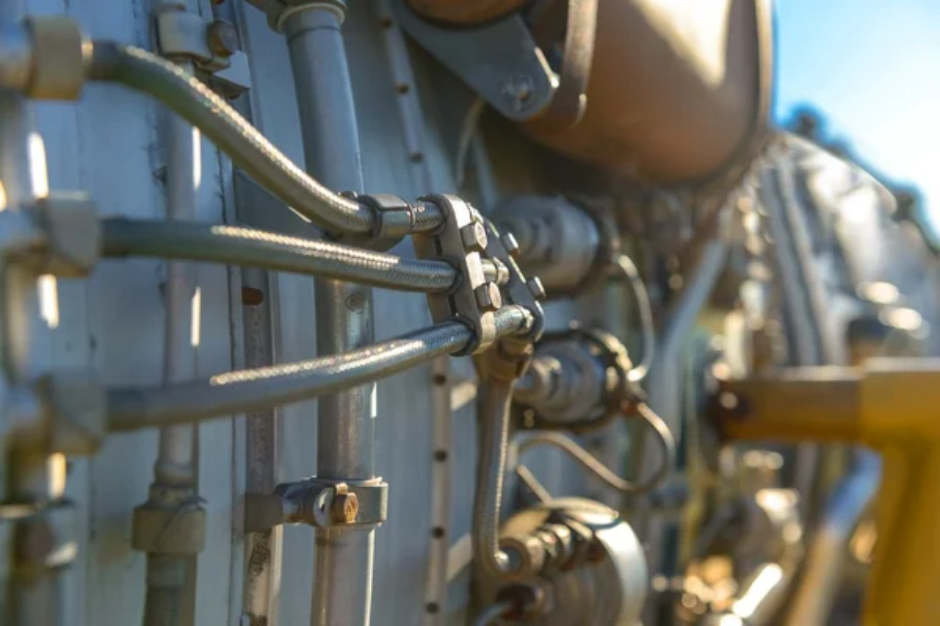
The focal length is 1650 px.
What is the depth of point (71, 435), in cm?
87.9
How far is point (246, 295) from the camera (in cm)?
120.5
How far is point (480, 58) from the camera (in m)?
1.459
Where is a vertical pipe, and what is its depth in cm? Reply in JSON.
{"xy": [177, 371], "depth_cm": 105.2}
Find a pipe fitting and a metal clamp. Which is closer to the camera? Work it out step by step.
Pipe fitting: pixel (169, 523), depth ≈ 102.5 cm
Metal clamp: pixel (469, 265), depth ≈ 114.6 cm
Comparison: 102.5 < 114.6
Closer: pipe fitting
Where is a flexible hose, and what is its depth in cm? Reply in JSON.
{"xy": [290, 379], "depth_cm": 96.7}
